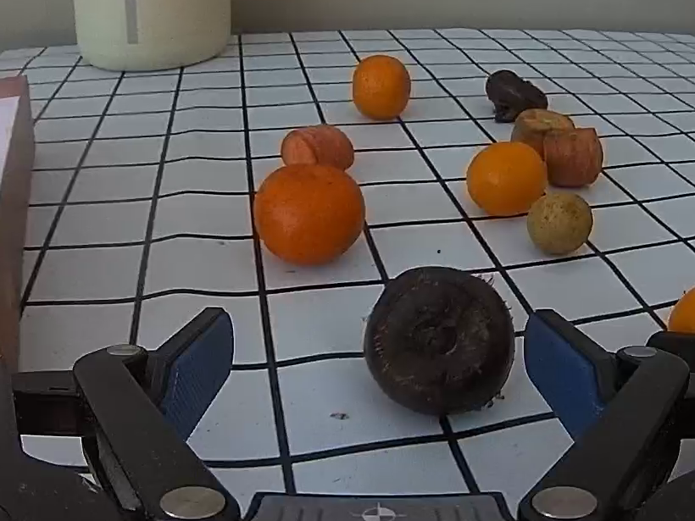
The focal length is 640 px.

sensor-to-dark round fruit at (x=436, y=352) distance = 17 centimeters
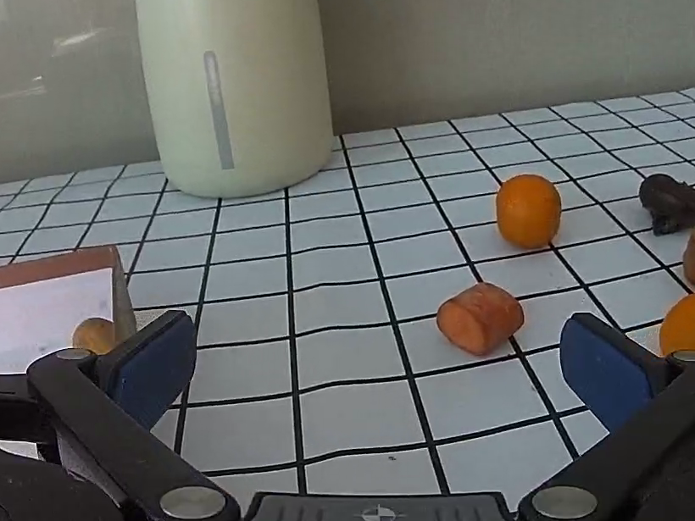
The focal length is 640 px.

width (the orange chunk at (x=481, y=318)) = 3 centimeters
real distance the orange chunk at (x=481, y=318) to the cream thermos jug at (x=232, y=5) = 26 centimeters
